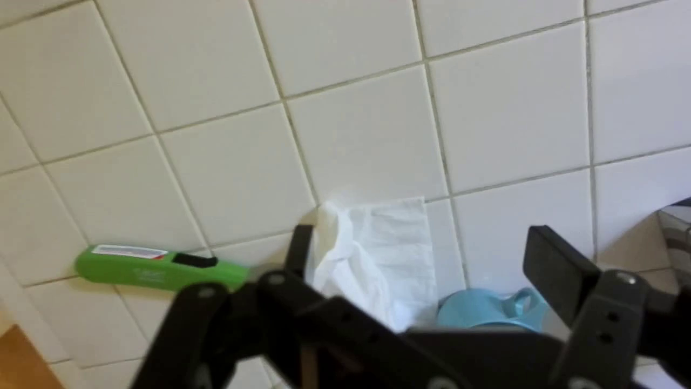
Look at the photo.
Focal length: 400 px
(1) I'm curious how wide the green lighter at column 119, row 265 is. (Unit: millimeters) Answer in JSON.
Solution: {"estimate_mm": 34}
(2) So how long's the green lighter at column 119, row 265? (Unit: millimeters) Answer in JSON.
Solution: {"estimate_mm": 160}
